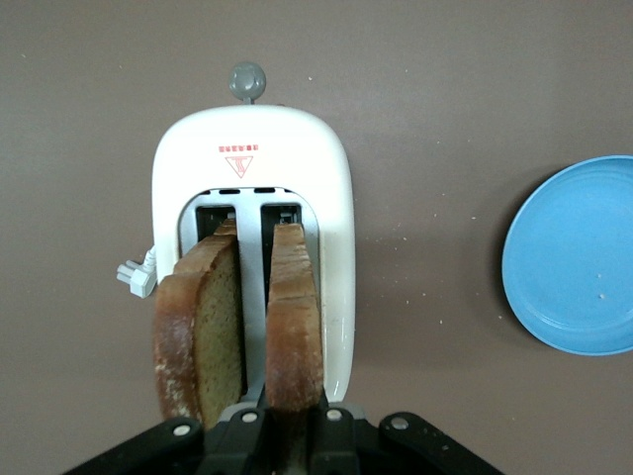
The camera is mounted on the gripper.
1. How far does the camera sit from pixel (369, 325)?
The range from the camera to pixel (369, 325) is 16.3 inches.
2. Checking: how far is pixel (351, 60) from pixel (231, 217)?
The straight-line distance between pixel (351, 60) and pixel (231, 217) is 8.1 inches.
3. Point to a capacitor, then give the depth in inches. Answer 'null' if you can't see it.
null
